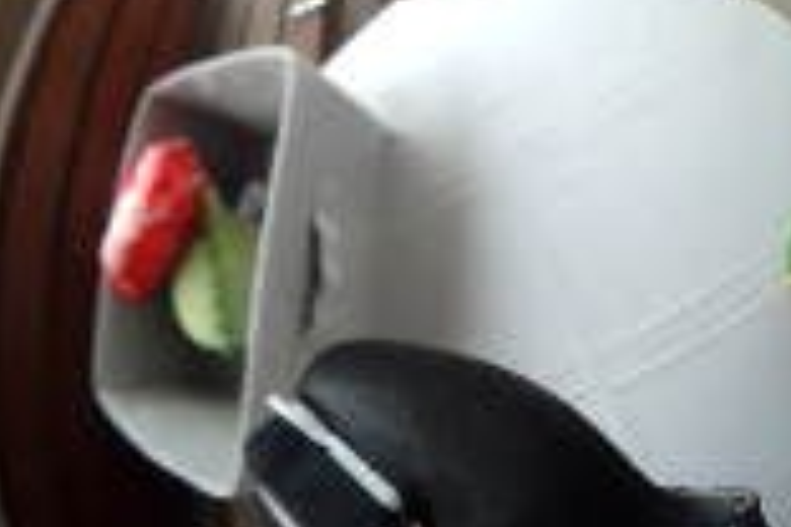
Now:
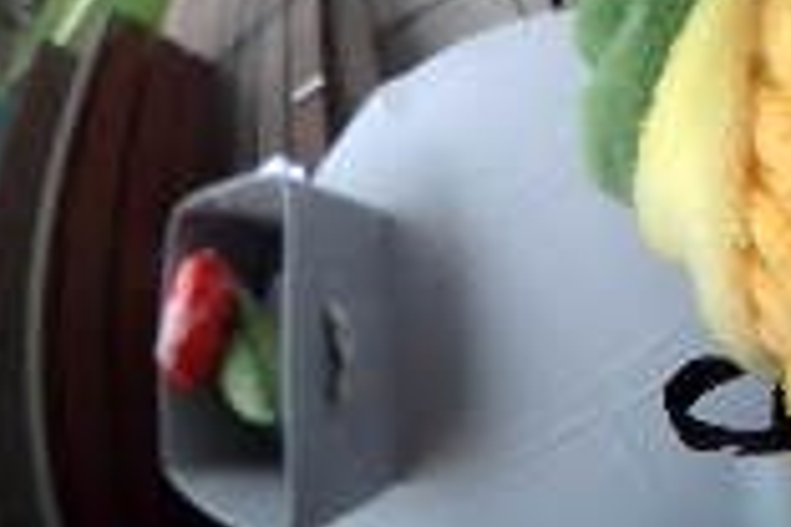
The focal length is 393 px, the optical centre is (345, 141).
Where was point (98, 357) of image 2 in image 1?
[45, 260]
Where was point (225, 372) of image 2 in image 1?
[178, 284]
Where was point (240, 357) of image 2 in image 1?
[198, 269]
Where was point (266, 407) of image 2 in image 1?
[218, 331]
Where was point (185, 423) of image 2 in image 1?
[124, 338]
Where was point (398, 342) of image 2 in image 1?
[381, 273]
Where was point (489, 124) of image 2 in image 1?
[520, 50]
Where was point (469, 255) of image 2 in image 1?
[478, 187]
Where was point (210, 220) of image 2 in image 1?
[186, 110]
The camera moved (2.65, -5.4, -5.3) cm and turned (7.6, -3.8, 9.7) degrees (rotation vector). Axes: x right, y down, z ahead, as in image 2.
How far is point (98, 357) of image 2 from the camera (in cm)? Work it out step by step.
Same point in image 1: (45, 260)
Lens distortion: too large to triangulate
Depth by eye ≈ 90.2 cm
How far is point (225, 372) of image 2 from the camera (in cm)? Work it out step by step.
Same point in image 1: (178, 284)
Lens distortion: too large to triangulate
Depth by eye ≈ 42.5 cm
